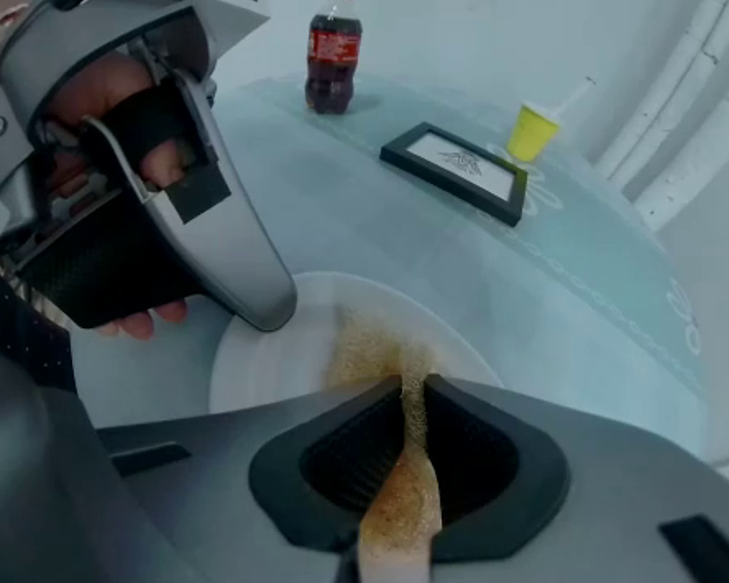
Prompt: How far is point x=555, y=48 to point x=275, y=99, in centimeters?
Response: It's about 75.1 centimeters.

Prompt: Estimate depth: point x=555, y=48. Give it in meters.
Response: That's 0.351 meters.

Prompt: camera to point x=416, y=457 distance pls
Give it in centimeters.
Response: Its depth is about 10.7 centimeters.

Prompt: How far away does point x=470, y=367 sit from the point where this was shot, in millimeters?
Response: Depth: 120 millimeters.

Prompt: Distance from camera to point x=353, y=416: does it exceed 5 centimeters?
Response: yes

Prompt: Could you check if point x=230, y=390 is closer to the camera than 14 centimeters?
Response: yes

